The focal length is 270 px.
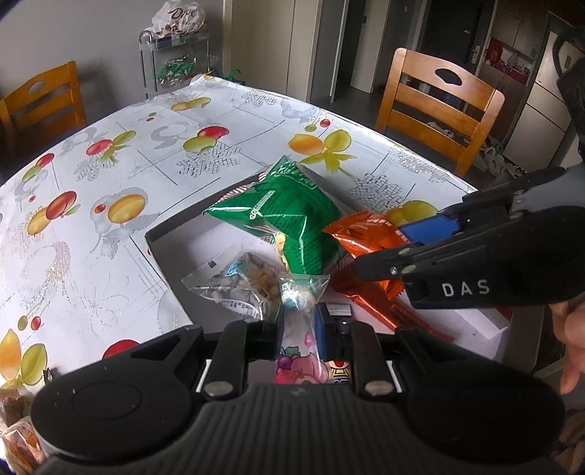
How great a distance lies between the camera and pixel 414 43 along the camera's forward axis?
2.664 m

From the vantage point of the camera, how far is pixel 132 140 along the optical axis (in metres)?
0.398

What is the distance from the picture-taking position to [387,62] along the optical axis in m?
2.716

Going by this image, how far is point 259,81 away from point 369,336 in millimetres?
2344

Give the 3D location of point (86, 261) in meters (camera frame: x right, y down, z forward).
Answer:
(-0.235, 0.019, 0.236)

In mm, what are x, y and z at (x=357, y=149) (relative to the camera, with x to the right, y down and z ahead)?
(93, -145, 391)

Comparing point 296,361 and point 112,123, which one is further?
point 112,123

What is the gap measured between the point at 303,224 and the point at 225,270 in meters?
0.075

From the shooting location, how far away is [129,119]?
1.493 ft

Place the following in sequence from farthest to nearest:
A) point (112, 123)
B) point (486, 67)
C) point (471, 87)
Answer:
point (486, 67), point (471, 87), point (112, 123)

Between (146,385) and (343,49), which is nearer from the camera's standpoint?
(146,385)

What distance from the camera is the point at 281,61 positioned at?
6.442ft

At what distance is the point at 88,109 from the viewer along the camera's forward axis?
0.928m

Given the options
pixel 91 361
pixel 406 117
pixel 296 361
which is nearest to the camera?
pixel 296 361

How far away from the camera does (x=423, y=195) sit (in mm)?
343

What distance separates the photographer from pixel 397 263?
0.139m

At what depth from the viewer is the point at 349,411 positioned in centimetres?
5.1

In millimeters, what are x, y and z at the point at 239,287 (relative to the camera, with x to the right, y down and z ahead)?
(-43, 32, 199)

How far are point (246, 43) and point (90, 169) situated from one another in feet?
6.129

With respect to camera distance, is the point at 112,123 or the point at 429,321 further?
the point at 112,123

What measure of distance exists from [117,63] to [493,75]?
3.674 meters

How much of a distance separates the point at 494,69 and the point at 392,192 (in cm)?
348.5

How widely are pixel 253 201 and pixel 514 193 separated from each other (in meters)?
0.182
